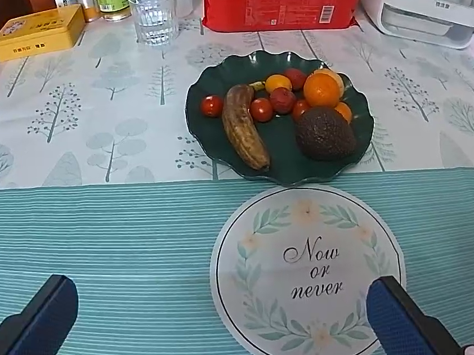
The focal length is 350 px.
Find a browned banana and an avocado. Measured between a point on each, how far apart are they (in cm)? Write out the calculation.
Browned banana: pixel (240, 128), depth ≈ 39.1 cm
Avocado: pixel (325, 136), depth ≈ 36.4 cm
Difference across the image ≈ 9.2 cm
Depth difference = 39.1 − 36.4 = 2.7 cm
Straight-line distance = √(difference across the image² + depth difference²) = √(9.2² + 2.7²) = 9.6 cm
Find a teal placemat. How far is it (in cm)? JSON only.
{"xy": [134, 247], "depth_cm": 34.8}
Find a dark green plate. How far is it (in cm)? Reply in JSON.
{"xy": [290, 169], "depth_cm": 39.1}
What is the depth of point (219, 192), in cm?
38.7
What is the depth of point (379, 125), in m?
0.445
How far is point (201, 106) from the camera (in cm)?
43.4
